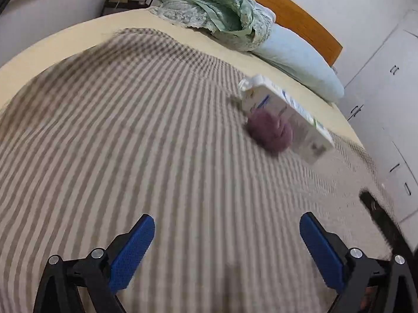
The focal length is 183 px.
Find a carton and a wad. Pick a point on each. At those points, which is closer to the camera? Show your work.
Carton: at (290, 117), depth ≈ 30.9 cm
Wad: at (270, 132), depth ≈ 26.6 cm
Comparison: 26.6 < 30.9
Closer: wad
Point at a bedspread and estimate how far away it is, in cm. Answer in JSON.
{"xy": [140, 144], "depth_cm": 17.6}
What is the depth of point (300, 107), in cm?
33.7
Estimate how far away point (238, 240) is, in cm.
16.9
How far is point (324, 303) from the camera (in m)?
0.159
